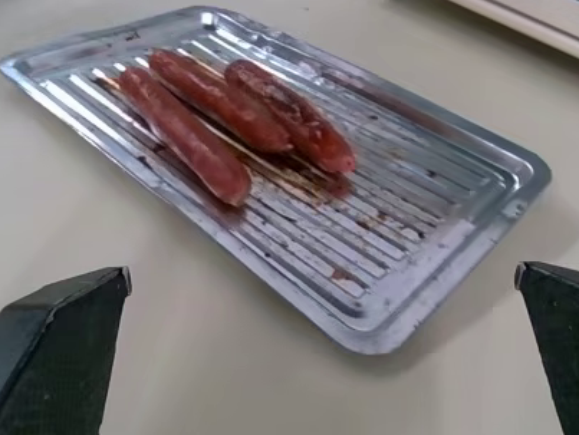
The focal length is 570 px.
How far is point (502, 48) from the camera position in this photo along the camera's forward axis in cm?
39.9

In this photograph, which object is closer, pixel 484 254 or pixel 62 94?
pixel 484 254

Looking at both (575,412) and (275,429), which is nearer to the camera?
(575,412)

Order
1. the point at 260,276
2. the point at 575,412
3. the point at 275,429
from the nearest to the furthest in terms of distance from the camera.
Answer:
the point at 575,412 < the point at 275,429 < the point at 260,276

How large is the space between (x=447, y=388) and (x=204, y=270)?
9.1cm

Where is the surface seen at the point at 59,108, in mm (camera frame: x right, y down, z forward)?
(-103, -49, 256)

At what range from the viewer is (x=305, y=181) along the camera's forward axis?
24.7 cm

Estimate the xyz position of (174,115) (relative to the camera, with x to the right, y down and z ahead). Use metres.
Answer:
(-0.050, -0.045, 0.252)

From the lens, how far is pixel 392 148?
27.2cm

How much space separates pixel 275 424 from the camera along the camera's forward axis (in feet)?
0.524

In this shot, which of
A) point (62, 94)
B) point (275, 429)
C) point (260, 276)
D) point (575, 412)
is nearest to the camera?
point (575, 412)

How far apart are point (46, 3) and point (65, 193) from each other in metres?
0.193

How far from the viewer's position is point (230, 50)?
1.080 feet

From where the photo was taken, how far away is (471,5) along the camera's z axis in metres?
0.368

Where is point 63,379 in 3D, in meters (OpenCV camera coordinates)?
(-0.030, 0.021, 0.074)

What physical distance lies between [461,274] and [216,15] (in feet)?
0.750

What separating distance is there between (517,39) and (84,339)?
1.352ft

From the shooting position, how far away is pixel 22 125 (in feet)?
0.841

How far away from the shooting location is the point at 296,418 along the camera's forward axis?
0.531 feet

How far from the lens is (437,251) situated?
8.56 inches

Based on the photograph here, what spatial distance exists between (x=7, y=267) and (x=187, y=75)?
12.9 cm

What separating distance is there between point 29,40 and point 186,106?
0.111 meters
